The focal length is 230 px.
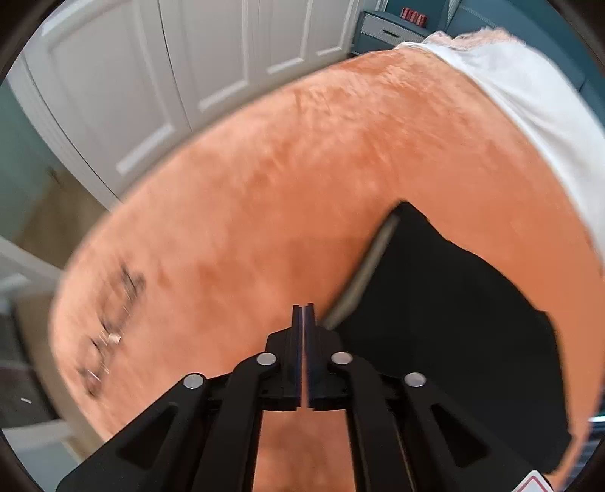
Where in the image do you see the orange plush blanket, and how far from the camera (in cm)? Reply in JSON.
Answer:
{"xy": [264, 189], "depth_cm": 21.3}

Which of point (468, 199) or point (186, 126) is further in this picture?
point (186, 126)

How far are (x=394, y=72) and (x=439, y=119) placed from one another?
166 millimetres

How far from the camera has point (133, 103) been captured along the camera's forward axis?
485mm

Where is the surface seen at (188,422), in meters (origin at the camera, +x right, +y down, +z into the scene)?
(-0.032, 0.046, 0.046)

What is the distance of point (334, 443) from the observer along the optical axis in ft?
0.48

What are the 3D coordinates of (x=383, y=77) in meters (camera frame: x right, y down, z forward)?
(0.153, -0.349, 0.345)

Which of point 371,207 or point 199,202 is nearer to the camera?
point 199,202

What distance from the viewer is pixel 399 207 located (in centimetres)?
22.1

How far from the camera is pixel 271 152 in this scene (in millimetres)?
230

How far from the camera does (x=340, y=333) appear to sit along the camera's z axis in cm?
17.1

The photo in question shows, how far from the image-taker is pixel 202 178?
0.686 feet

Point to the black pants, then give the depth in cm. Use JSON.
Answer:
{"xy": [434, 302], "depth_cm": 18.6}

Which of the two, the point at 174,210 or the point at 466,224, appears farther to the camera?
the point at 466,224

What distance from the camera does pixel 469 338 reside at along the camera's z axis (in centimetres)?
17.8

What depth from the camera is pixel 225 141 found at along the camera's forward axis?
229mm

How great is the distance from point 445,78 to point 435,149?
0.45m

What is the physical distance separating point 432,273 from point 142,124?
0.92 m

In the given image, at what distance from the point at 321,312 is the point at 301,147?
17.3 centimetres
